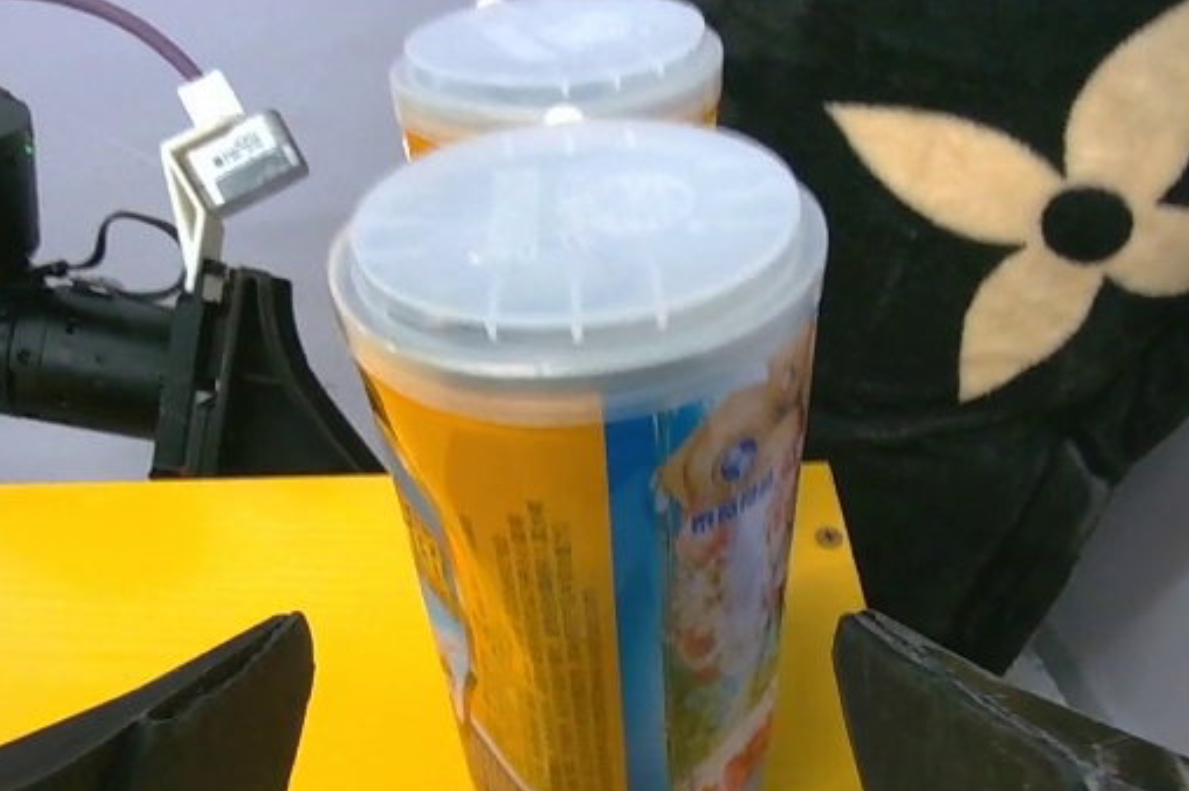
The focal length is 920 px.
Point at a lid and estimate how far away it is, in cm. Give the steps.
Location: (558, 47)
Edges: (402, 61), (714, 38)
Span in the image = √((714 - 402)² + (61 - 38)²) = 313 px
Real span ≈ 6.0 cm
Depth = focal length × real span / span in the image = 920 × 6.0 / 313 = 17.6 cm
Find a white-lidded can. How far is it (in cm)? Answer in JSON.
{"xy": [579, 303], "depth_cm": 10.7}
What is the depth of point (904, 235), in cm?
35.3
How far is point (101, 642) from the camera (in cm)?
25.9
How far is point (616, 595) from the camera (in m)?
0.129
